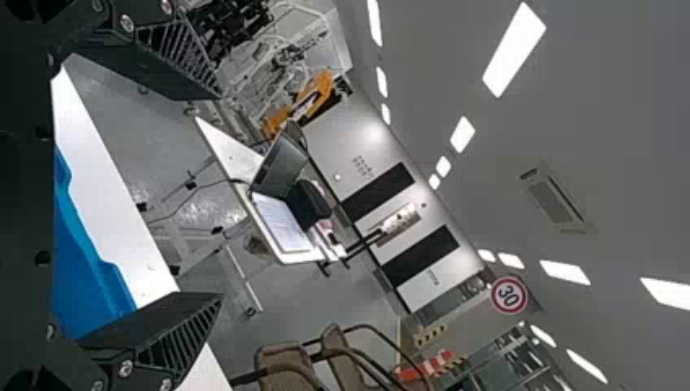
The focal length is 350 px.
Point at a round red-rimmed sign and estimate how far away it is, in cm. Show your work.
Pixel: (508, 290)
Opposite edges: (492, 295), (528, 295)
Size in the image = 528 - 492 = 36 px
Physical size ≈ 46.4 cm
Distance = focal length · physical size / size in the image = 350 · 46.4 / 36 = 451.1 cm
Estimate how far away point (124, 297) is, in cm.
27.8
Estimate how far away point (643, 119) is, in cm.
226.1
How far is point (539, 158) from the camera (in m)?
3.76
